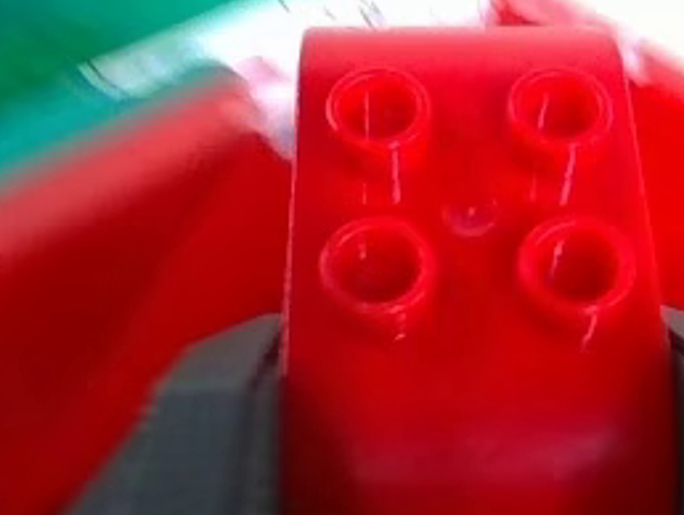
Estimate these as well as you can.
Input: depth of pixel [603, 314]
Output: 8.2 cm
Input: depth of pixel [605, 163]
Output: 9.0 cm
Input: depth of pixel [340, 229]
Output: 8.6 cm
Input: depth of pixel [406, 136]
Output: 9.1 cm
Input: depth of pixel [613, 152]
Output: 9.1 cm
